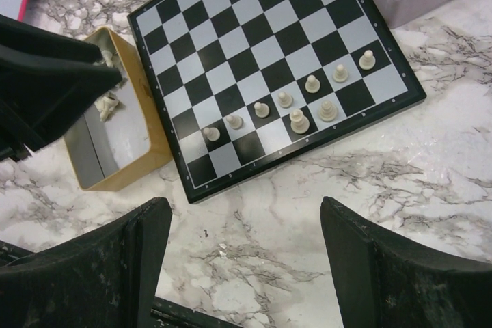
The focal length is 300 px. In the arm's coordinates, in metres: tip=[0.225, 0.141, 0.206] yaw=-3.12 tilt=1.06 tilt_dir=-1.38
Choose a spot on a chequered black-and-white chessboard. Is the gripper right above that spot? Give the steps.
Chequered black-and-white chessboard: at (231, 51)
Spot straight below the gripper: (301, 209)
Offset right in the image ≈ -0.073 m
Offset up in the image ≈ 0.189 m
Image right, in the arm's axes = (cos(yaw), sin(yaw)) = (cos(-3.12), sin(-3.12)) = (-1.000, -0.022)
Image up, in the arm's axes = (-sin(yaw), cos(yaw)) = (0.022, -1.000)
Move = offset right · image right + offset up · image up = -0.073 · (-1.000, -0.022) + 0.189 · (0.022, -1.000) = (0.077, -0.187) m
New position = tip + move = (0.225, 0.141) + (0.077, -0.187) = (0.302, -0.046) m
Distance to move = √(0.077² + (-0.187)²) = 0.202 m
Lined up (within 0.02 m)? 0.202 ≥ 0.02, so no
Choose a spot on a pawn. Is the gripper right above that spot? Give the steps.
Pawn: at (366, 59)
Spot straight below the gripper: (301, 209)
Offset right in the image ≈ 0.076 m
Offset up in the image ≈ 0.145 m
Image right, in the arm's axes = (cos(yaw), sin(yaw)) = (cos(-3.12), sin(-3.12)) = (-1.000, -0.022)
Image up, in the arm's axes = (-sin(yaw), cos(yaw)) = (0.022, -1.000)
Move = offset right · image right + offset up · image up = 0.076 · (-1.000, -0.022) + 0.145 · (0.022, -1.000) = (-0.073, -0.147) m
New position = tip + move = (0.225, 0.141) + (-0.073, -0.147) = (0.152, -0.006) m
Distance to move = √((-0.073)² + (-0.147)²) = 0.164 m
Lined up (within 0.02 m)? 0.164 ≥ 0.02, so no
